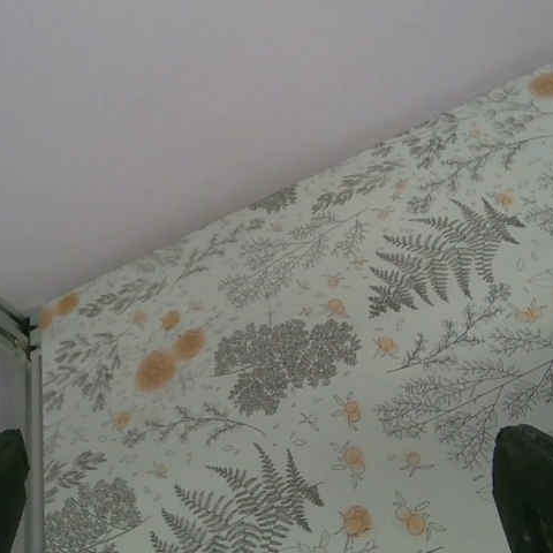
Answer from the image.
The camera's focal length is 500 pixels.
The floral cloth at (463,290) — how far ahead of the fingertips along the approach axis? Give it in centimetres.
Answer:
Roughly 29.9 centimetres ahead of the tips.
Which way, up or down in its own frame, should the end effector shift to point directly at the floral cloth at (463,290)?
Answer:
It's down in the gripper's frame.
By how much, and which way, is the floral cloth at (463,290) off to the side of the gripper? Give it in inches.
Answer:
About 6.8 inches right.
